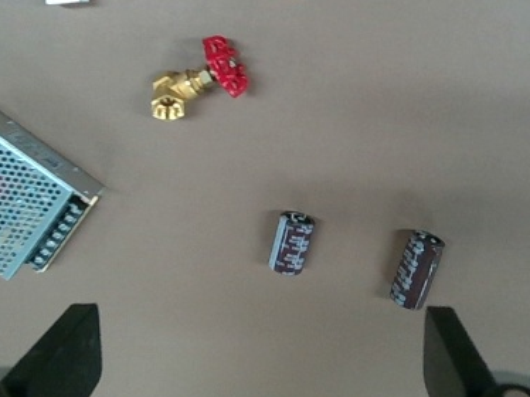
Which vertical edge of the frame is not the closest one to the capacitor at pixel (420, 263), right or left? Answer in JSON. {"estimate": "left"}
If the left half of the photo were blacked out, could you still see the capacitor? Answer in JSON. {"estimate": "yes"}
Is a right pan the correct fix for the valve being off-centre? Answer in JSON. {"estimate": "no"}
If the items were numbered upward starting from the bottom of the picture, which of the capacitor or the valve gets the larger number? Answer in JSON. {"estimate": "the valve"}
